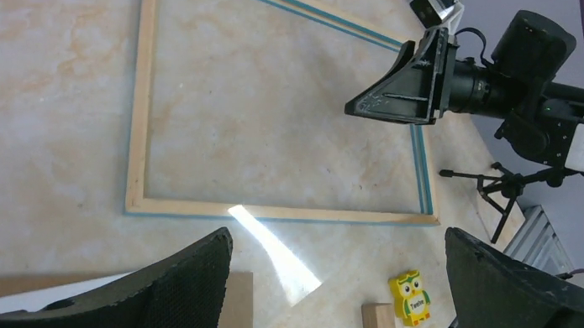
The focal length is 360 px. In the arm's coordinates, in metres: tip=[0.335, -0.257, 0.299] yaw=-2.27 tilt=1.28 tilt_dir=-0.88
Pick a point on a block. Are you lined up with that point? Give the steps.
Block: pixel (378, 312)
Spot straight below the gripper: (194, 288)
Error right in the picture ≈ 0.221 m
Error up in the picture ≈ -0.018 m
Picture right, in the arm's axes = (cos(yaw), sin(yaw)) = (cos(-2.27), sin(-2.27)) = (-0.644, -0.765)
Picture up, in the arm's axes = (-sin(yaw), cos(yaw)) = (0.765, -0.644)
Move = error right × picture right + error up × picture up = 0.221 × (-0.644, -0.765) + (-0.018) × (0.765, -0.644) = (-0.156, -0.157) m
Target = tip + move = (0.335, -0.257) + (-0.156, -0.157) = (0.179, -0.414) m
Distance to move = √((-0.156)² + (-0.157)²) = 0.221 m
Lined up (within 0.02 m)? 0.221 ≥ 0.02, so no
